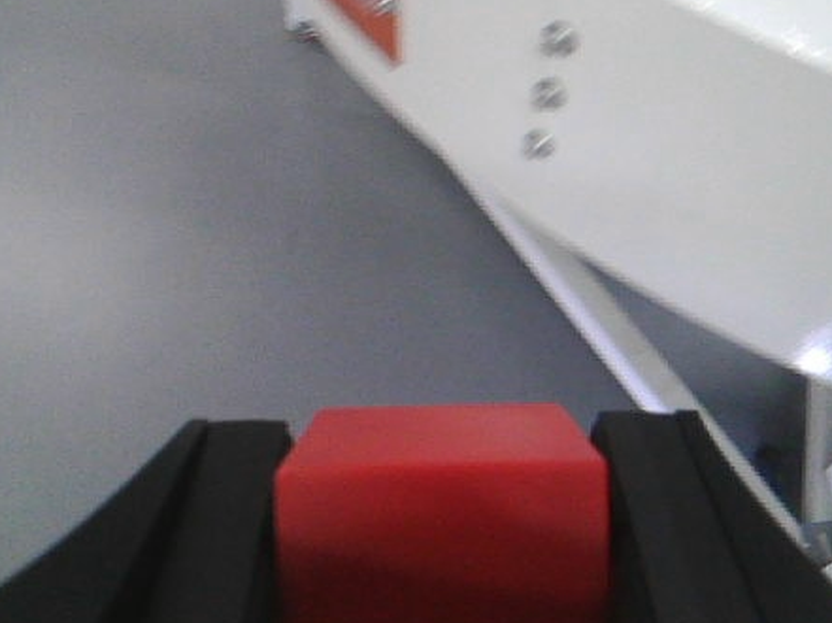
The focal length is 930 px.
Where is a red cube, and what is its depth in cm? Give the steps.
Pixel: (440, 531)
Edges: (280, 573), (608, 570)
Span in pixels = sqrt((608 - 280)**2 + (573 - 570)**2) = 328 px
Real span ~ 3.5 cm
Distance from the camera = focal length * real span / span in pixels = 930 * 3.5 / 328 = 9.9 cm
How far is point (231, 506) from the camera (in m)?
0.10
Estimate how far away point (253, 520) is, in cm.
9.4
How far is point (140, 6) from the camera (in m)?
1.51
